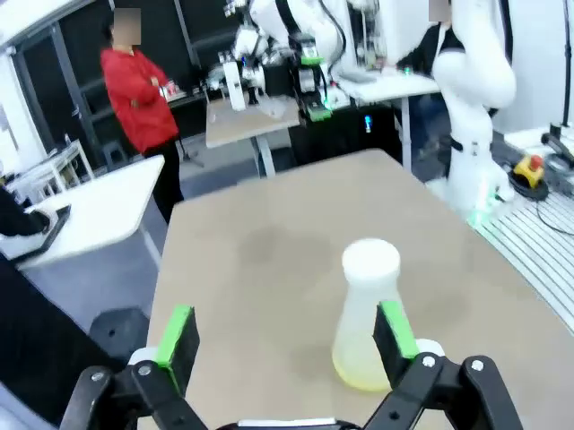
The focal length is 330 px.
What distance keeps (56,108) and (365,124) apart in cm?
438.0

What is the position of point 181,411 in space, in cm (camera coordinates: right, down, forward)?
(-2.9, 5.3, 7.7)

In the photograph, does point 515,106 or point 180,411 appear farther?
point 515,106

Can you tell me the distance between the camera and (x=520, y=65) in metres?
2.030

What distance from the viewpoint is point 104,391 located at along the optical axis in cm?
7.9

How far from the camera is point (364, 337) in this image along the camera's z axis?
301 millimetres

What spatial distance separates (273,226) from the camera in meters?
0.669

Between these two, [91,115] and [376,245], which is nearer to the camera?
[376,245]

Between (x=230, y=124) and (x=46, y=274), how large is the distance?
2313mm

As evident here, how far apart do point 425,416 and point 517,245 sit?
546 mm

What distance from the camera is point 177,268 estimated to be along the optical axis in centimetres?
61.2

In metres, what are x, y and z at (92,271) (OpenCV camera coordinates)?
(-1.615, 0.424, 2.354)

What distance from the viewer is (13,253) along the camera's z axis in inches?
31.51

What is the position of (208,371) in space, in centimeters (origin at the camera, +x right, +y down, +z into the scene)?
(-10.5, 20.4, 40.0)

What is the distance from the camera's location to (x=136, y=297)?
197.3 cm

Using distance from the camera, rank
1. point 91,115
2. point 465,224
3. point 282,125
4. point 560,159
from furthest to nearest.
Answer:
point 91,115 → point 282,125 → point 560,159 → point 465,224

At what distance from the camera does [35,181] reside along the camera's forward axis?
2851 mm

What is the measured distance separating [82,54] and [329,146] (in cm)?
396.0

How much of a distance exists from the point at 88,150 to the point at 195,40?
2325 millimetres

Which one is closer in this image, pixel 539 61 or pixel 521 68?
pixel 539 61

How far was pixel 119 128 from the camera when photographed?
4.302m

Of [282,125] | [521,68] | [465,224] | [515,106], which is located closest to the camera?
[465,224]

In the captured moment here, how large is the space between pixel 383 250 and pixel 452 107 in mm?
595
